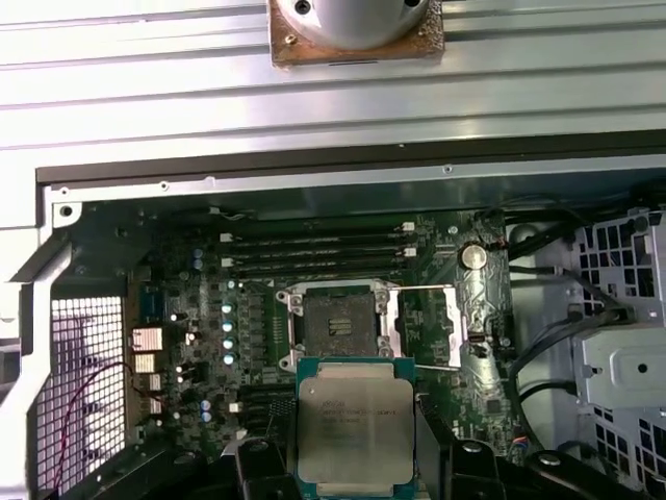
Operator: Relative to the camera, is the spot at (67, 454) farther off than the cpu at (354, 427)?
Robot: Yes.
Operator: How far would I have to move to get from the spot at (441, 276) to the cpu at (354, 427) in a straight line? Reply in plain English.
Robot: My estimate is 21.2 cm.
Operator: Give the depth of the spot at (305, 429) relative to the camera. Reply in plain English.
Robot: About 15.3 cm.
Operator: How distant is the spot at (67, 454) from the spot at (454, 130)? Reply in plain English.
Robot: My estimate is 37.4 cm.
Operator: Between the spot at (305, 429) and the spot at (445, 285), what's the distance? Reply in plain English.
Robot: Straight line: 21.9 cm.
Operator: Of the spot at (445, 285) and the spot at (394, 466), which is a longer way from the camera? Reply in plain English.
Robot: The spot at (445, 285) is deeper.
Operator: Give me the depth of the spot at (454, 130). Reply in plain English.
Robot: About 37.0 cm.
